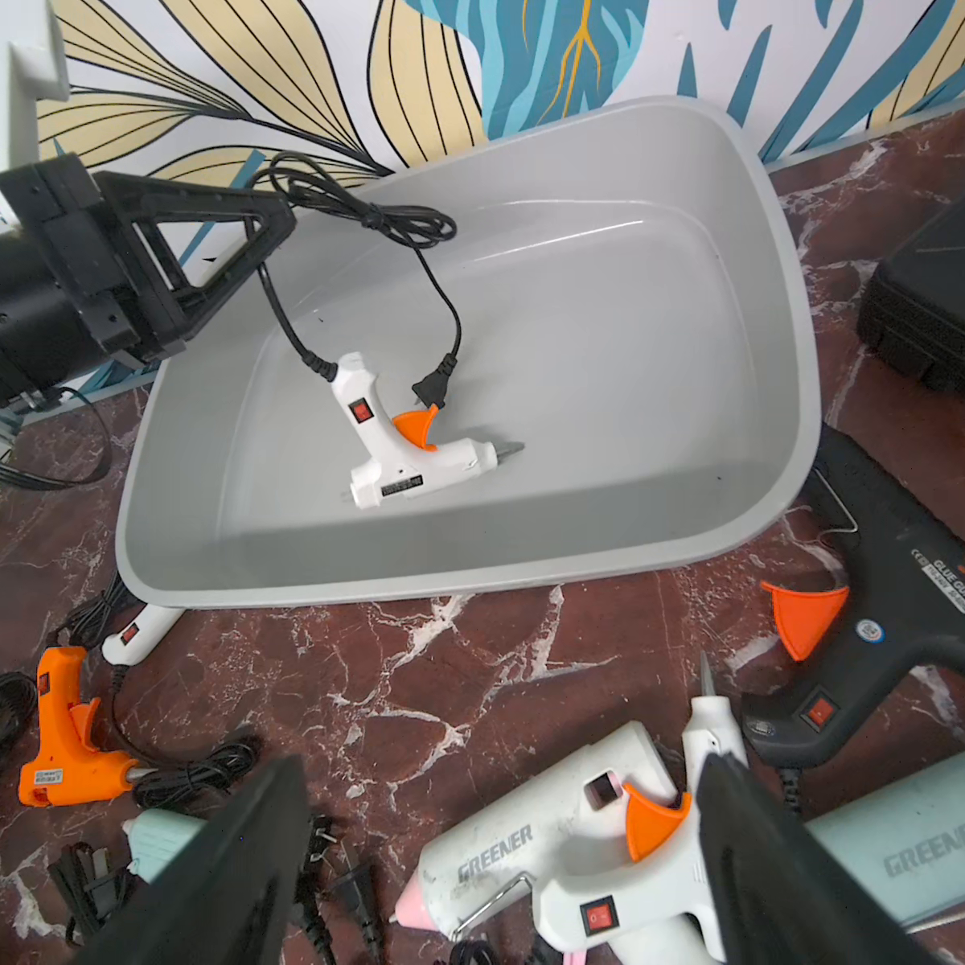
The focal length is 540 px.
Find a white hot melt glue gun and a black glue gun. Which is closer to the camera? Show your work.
White hot melt glue gun: at (410, 467), depth ~ 35.1 cm
Black glue gun: at (914, 614), depth ~ 26.3 cm
Comparison: 26.3 < 35.1
Closer: black glue gun
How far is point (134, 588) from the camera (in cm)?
36.0
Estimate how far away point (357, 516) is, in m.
0.432
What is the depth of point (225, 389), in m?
0.498
